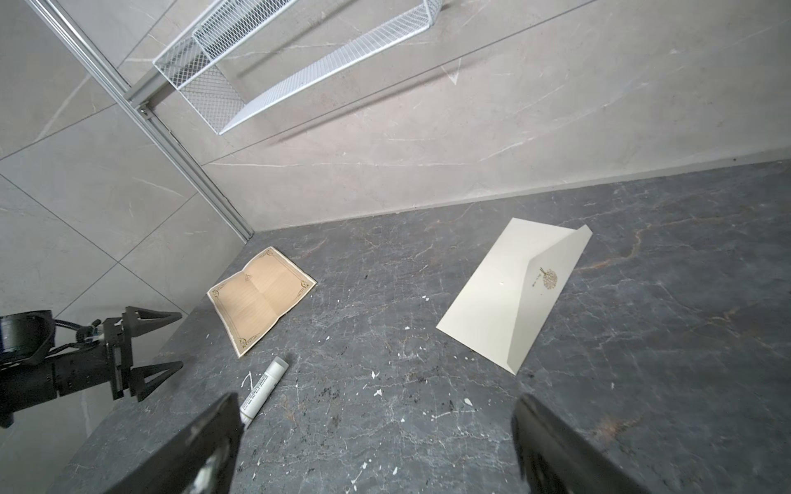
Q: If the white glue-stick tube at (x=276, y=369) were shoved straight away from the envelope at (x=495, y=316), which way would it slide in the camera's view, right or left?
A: Left
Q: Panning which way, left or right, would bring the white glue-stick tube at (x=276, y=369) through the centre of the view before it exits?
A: Left
